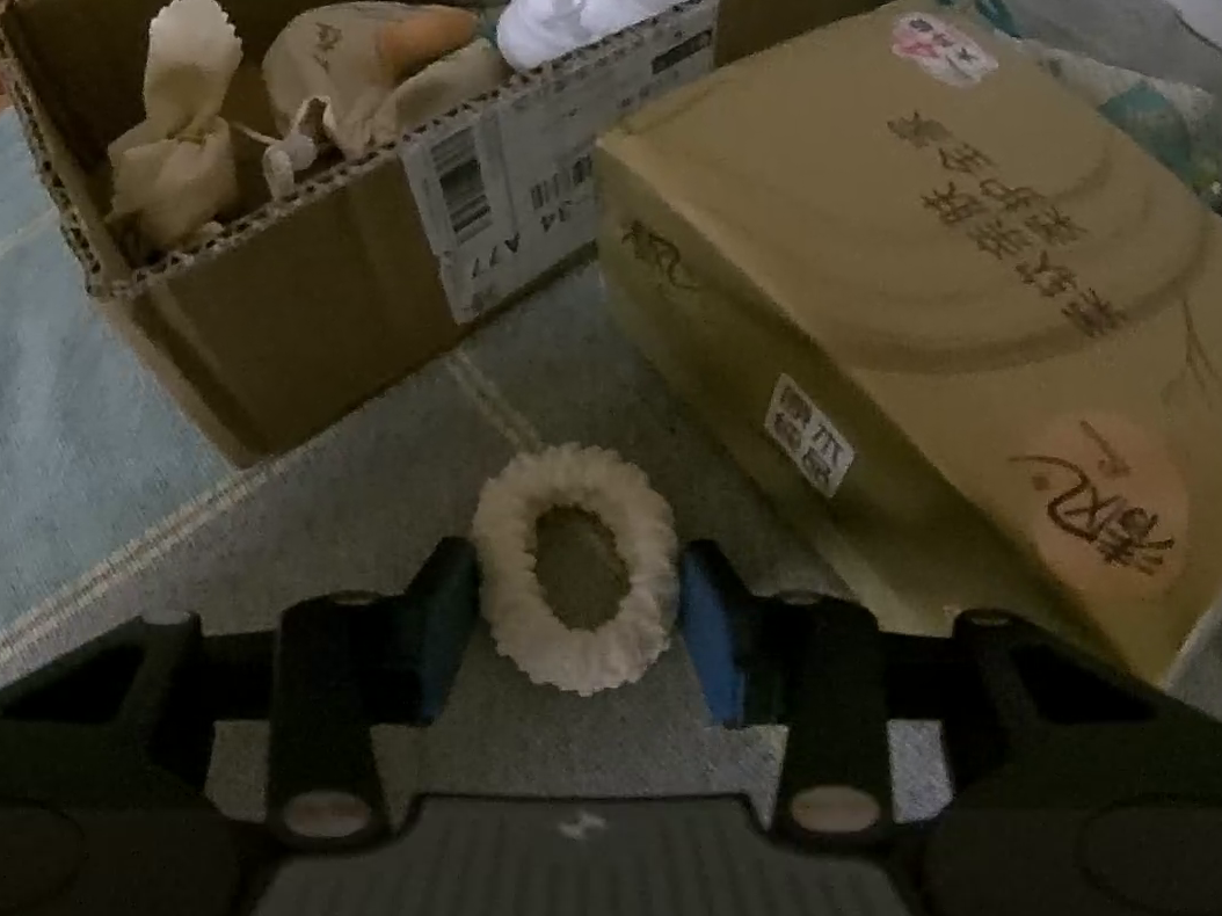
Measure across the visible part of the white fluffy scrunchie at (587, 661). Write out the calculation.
Actual size ≈ 4.7 cm
Edges: (562, 445), (594, 692)
Apparent size = √((594 - 562)² + (692 - 445)²) = 249 px
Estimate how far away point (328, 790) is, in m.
0.06
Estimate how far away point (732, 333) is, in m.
0.14
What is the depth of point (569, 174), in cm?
17.5
